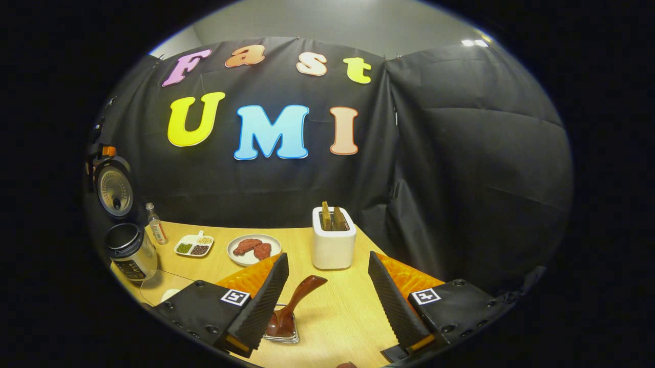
the white toaster at x=333, y=246 z distance from camera (mm):
410
the wooden spoon at x=301, y=294 z distance from camera (mm):
193
pixel x=431, y=229 z distance from camera (mm):
666
